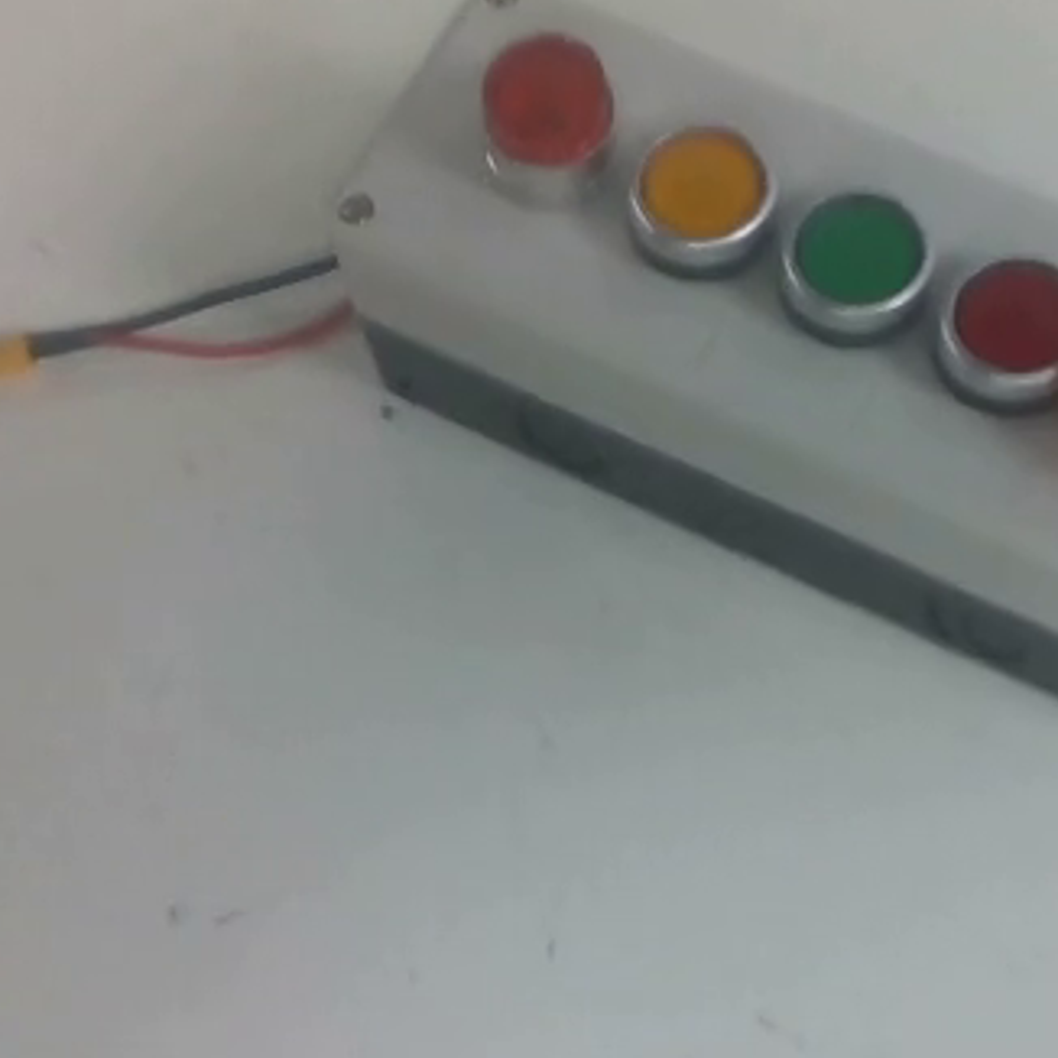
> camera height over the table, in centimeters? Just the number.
40.0
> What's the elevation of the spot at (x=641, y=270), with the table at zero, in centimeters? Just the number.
6.9
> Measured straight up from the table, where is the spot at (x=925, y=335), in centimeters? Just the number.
7.2
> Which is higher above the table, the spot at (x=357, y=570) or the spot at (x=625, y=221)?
spot at (x=625, y=221)
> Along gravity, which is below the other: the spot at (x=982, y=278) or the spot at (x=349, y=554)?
spot at (x=349, y=554)
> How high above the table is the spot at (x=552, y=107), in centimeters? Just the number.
8.3
